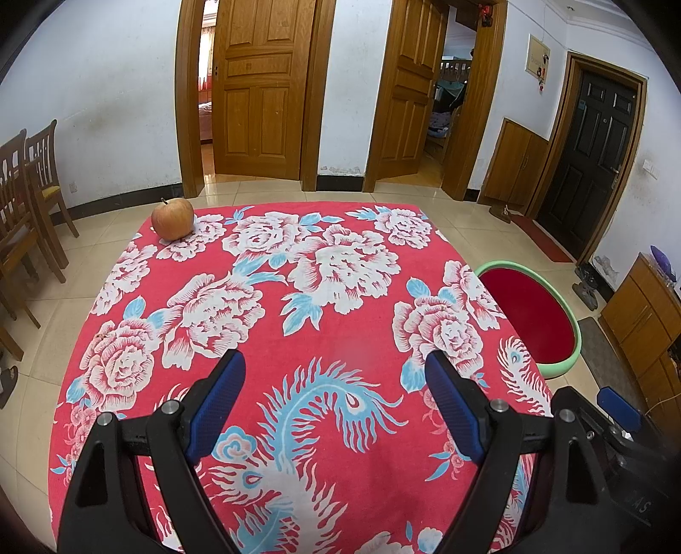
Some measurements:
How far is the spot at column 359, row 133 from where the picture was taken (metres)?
1.582 metres

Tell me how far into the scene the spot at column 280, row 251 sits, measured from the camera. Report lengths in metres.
0.350 metres

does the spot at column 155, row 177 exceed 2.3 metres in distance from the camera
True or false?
false

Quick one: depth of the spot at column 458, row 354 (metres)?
0.252 metres

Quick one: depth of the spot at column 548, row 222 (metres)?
2.044 metres

